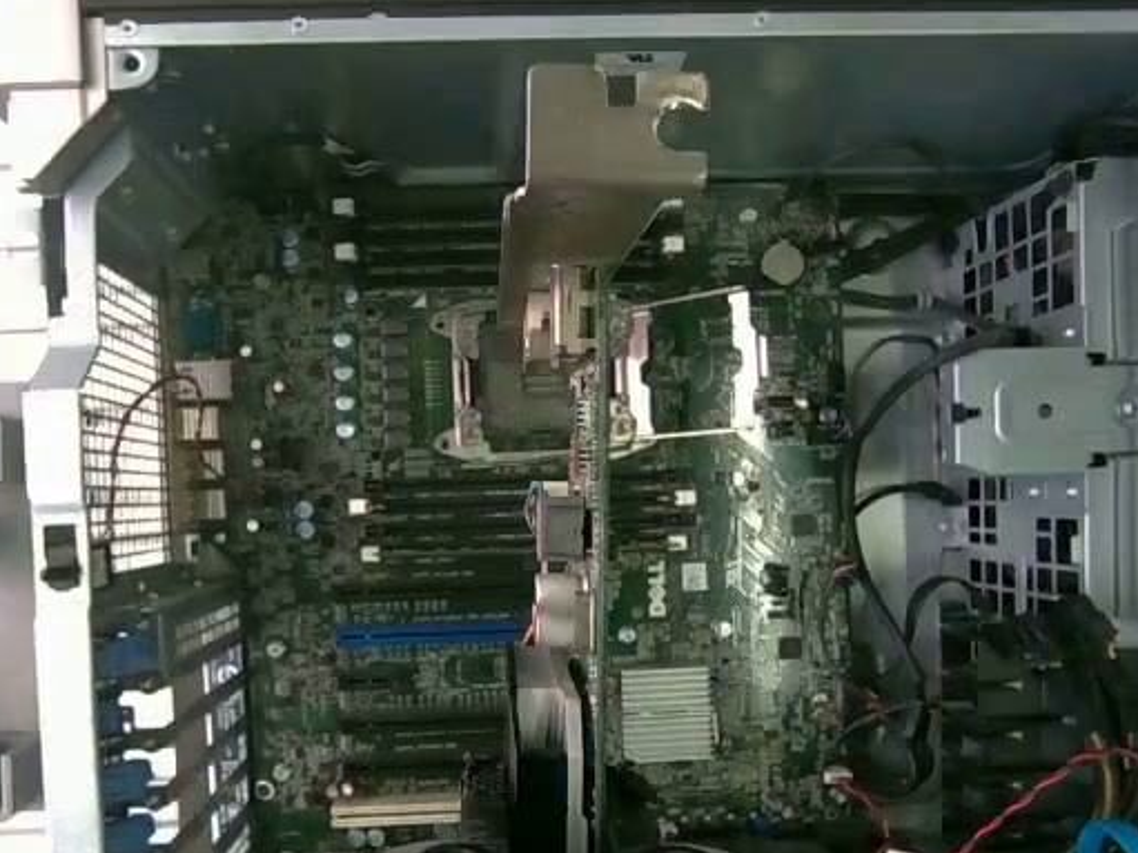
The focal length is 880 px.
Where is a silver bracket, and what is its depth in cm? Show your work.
Location: (1036, 410)
Opposite edges: (1060, 348), (1060, 473)
Span in pixels = 473 − 348 = 125 px
Actual span ≈ 4.8 cm
Depth = focal length × actual span ÷ span in pixels = 880 × 4.8 ÷ 125 = 33.8 cm
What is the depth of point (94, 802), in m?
0.259
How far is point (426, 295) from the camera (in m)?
0.407
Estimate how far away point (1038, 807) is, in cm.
34.0
